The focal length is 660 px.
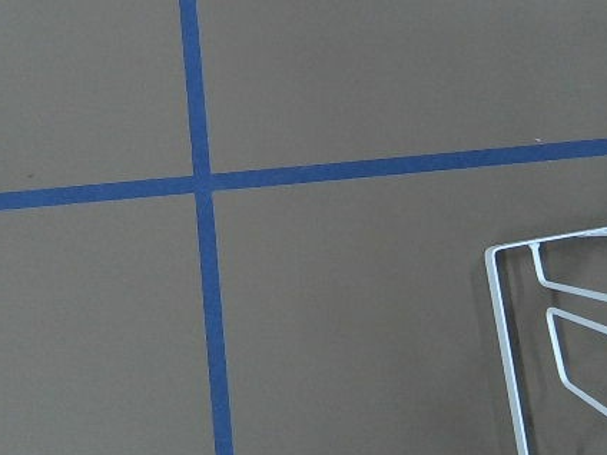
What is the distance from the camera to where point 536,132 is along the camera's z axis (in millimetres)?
392

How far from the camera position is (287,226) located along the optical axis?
387mm

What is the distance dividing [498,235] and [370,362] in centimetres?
10.6

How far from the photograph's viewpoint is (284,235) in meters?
0.387

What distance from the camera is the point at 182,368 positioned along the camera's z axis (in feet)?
1.262

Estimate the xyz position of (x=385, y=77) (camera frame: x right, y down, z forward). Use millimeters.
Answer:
(49, -89, 390)

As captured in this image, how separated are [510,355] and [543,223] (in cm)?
7.9

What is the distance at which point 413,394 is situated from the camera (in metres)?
0.387

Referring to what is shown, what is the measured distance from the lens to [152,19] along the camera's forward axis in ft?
1.271

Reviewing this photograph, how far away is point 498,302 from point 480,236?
0.039 metres

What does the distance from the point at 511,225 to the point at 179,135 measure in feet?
0.662

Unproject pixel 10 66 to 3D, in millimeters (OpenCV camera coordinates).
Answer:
(-172, -94, 385)

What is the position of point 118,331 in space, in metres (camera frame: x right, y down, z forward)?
(-0.106, 0.059, 0.384)

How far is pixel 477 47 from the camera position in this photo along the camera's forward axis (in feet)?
1.286

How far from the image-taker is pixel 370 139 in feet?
1.278

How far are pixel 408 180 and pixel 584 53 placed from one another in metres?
0.132

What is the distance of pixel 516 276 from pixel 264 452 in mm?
176

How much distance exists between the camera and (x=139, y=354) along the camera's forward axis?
15.13 inches
